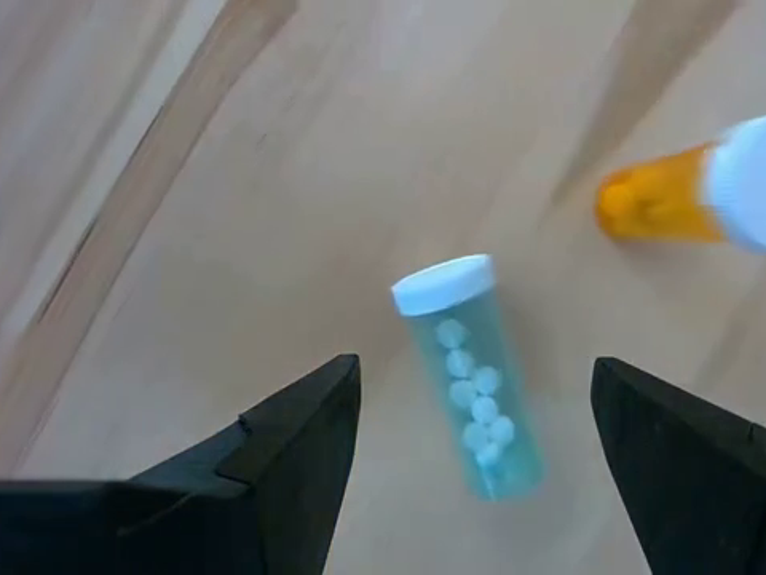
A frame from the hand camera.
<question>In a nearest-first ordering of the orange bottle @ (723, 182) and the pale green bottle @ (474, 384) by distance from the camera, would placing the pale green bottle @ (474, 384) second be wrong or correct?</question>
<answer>correct</answer>
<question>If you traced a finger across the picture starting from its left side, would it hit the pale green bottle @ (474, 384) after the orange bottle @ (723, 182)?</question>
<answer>no</answer>
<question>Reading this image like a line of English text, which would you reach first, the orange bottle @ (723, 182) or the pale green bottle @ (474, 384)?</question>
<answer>the pale green bottle</answer>
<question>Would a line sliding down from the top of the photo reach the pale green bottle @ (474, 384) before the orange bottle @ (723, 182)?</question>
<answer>no</answer>
